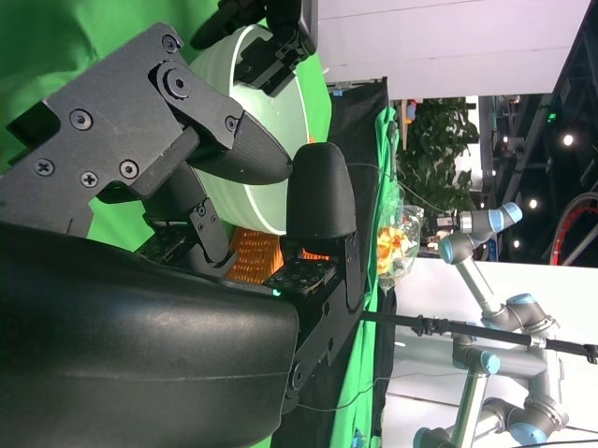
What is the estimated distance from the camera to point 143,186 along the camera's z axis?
9.5 centimetres

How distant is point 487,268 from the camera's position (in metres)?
1.84

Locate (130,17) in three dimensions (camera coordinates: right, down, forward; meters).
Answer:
(-0.136, -0.168, 0.292)

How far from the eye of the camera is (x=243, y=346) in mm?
83

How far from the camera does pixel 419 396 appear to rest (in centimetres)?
165.3

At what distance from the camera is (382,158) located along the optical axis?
1141 millimetres

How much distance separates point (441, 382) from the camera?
1643 mm

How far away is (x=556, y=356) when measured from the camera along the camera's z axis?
1.41 metres

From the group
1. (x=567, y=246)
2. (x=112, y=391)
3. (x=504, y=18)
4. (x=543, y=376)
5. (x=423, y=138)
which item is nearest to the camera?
(x=112, y=391)

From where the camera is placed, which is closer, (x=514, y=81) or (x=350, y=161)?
(x=350, y=161)

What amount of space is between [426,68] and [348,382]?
2.21 meters

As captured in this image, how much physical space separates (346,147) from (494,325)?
3.367 feet

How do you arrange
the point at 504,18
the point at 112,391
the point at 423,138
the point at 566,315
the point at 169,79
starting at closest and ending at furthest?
the point at 112,391 → the point at 169,79 → the point at 566,315 → the point at 504,18 → the point at 423,138

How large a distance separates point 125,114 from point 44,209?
0.03 metres

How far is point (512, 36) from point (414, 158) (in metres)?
1.91

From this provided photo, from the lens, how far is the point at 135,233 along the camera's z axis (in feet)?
1.01

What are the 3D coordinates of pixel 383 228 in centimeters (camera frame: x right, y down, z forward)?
(25.3, 1.4, 109.0)

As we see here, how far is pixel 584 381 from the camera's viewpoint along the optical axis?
1.46 meters

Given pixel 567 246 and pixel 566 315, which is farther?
pixel 567 246

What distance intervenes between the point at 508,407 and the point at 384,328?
0.69 m

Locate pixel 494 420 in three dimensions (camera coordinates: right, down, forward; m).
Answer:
(0.762, 0.766, 1.389)

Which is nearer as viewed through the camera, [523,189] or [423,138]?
[423,138]

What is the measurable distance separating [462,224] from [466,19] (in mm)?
1485
